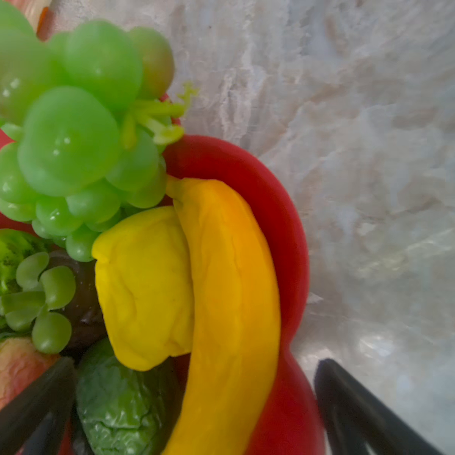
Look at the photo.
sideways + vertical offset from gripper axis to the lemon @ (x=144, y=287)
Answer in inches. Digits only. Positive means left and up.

0.9, 1.0

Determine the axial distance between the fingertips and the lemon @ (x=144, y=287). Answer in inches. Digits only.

0.6

